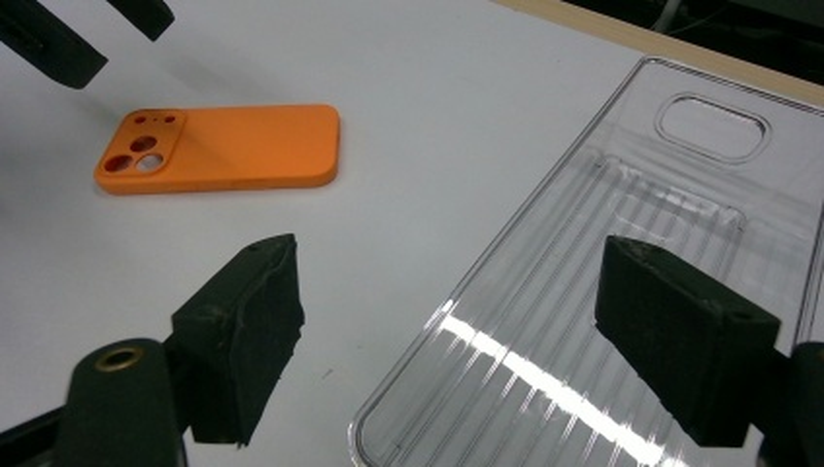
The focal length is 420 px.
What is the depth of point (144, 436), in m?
0.047
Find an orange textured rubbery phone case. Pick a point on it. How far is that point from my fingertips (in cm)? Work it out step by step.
Where the fingertips would meet: at (444, 265), depth ≈ 11.2 cm
Orange textured rubbery phone case: at (230, 148), depth ≈ 27.7 cm
Forward = object depth - fingertip depth = 27.7 - 11.2 = 16.5 cm
Right of the fingertips ≈ -12.7 cm
Down from the fingertips ≈ -6.4 cm
Total distance = √(forward² + right² + down²) = √(16.5² + (-12.7)² + (-6.4)²) = 21.8 cm
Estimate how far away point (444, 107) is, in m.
0.325
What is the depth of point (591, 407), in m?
0.189
